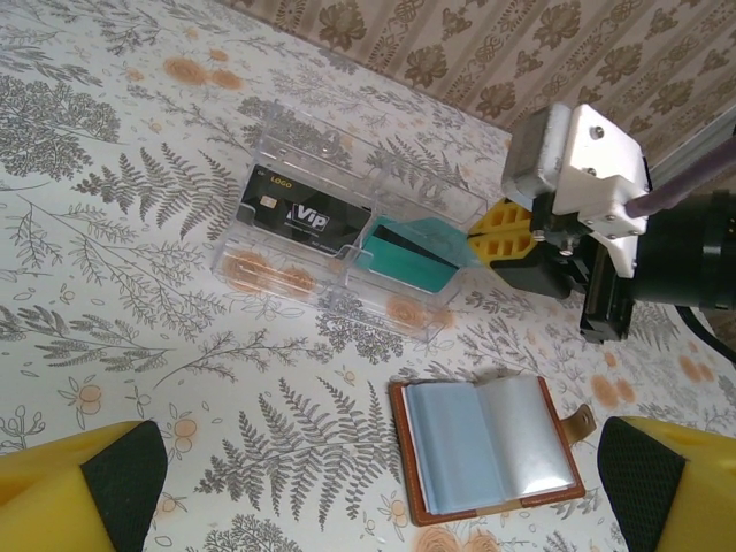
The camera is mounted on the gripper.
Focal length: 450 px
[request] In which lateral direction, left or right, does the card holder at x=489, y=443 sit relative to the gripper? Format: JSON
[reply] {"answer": "right"}
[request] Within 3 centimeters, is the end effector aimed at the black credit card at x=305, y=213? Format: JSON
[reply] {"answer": false}
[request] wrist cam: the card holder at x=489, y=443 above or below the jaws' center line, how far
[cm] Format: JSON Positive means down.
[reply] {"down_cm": 21.1}
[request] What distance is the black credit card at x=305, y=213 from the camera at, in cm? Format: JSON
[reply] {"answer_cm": 34.6}
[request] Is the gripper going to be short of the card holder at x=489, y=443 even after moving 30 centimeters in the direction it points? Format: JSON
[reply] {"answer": false}
